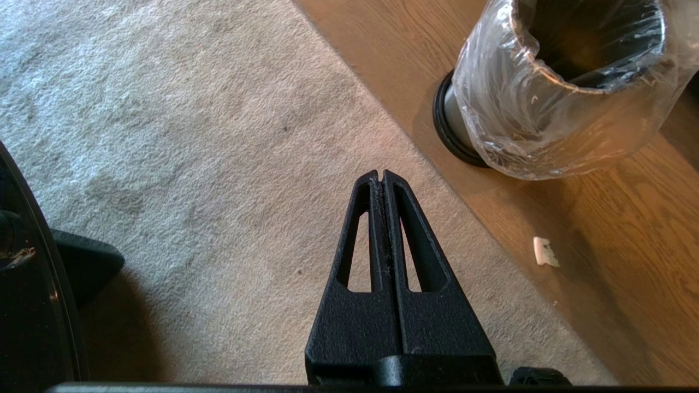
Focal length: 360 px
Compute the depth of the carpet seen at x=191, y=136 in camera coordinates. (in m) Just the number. 0.712
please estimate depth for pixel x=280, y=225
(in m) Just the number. 0.688
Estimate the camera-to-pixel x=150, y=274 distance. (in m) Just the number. 0.668
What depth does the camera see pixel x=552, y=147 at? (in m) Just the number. 0.515
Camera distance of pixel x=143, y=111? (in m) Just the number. 0.719
